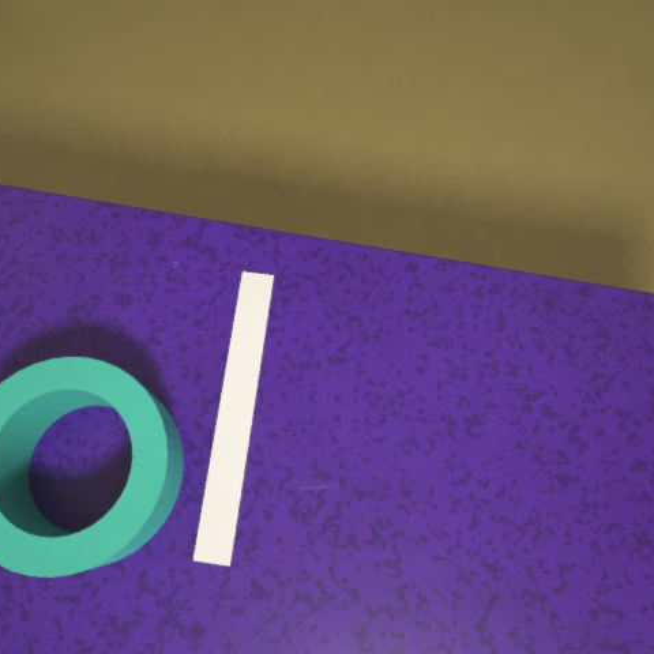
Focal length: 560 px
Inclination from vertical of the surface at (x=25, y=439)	0°
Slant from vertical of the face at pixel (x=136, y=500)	90°
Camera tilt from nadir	19°
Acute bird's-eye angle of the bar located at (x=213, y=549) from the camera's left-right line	84°
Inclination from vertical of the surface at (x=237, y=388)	90°
